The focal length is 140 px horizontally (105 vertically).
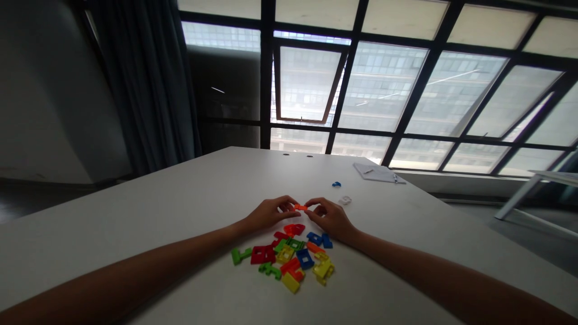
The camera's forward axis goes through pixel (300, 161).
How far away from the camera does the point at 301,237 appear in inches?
12.65

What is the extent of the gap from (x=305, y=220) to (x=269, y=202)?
0.134 metres

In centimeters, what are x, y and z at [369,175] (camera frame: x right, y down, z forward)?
(38.0, 10.0, 78.1)

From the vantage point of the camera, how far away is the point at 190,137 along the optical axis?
1.622m

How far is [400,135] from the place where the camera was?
1648 millimetres

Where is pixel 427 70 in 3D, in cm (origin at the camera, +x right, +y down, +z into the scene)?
(127.9, -123.9, 142.3)

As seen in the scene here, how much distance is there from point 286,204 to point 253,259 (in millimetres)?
158

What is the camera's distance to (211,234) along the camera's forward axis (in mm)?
283

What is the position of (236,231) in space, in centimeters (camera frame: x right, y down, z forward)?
(-13.7, 19.5, 29.9)

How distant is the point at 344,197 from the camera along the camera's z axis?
20.31 inches

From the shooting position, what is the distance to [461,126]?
5.941 ft

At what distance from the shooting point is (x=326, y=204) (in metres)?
0.339

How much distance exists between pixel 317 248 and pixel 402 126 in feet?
6.391

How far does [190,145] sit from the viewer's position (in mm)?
1661

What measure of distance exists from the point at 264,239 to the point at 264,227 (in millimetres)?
30

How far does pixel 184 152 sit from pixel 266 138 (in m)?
0.952

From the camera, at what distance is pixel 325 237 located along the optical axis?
337 mm
